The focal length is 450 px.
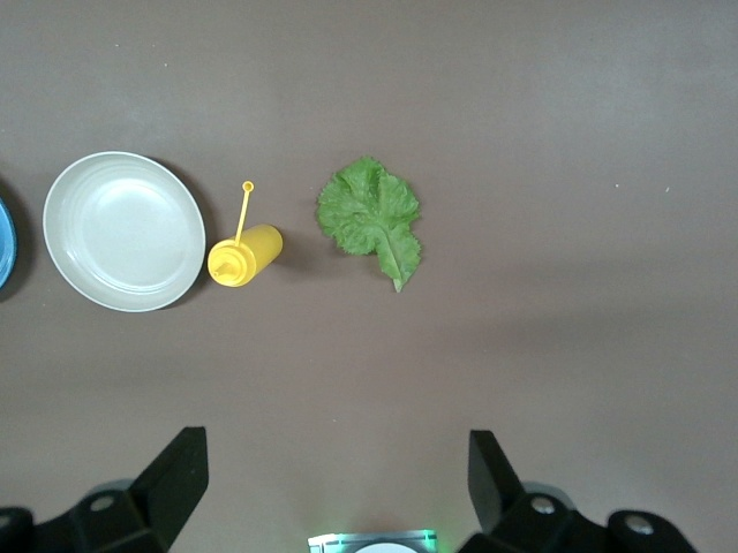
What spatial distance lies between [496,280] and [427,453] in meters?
0.274

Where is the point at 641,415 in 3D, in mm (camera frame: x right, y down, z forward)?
(389, 198, 638)

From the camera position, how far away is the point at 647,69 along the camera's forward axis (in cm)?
52.8

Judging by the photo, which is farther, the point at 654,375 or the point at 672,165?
the point at 654,375

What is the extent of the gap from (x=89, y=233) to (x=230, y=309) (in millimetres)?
200

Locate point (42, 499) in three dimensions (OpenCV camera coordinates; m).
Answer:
(-0.495, 0.333, 0.665)

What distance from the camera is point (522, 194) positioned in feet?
1.844

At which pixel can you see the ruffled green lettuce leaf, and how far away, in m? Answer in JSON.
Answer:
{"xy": [373, 218], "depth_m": 0.553}

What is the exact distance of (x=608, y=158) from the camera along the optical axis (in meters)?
0.552

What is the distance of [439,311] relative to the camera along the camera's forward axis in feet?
1.964

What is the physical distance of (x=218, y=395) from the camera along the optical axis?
2.057 ft

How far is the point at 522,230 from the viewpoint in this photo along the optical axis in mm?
573

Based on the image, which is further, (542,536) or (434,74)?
(434,74)

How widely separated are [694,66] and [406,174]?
0.365m

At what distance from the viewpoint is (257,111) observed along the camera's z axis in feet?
1.759

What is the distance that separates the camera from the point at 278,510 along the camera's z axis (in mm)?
674

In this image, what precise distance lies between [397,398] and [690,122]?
51.3cm
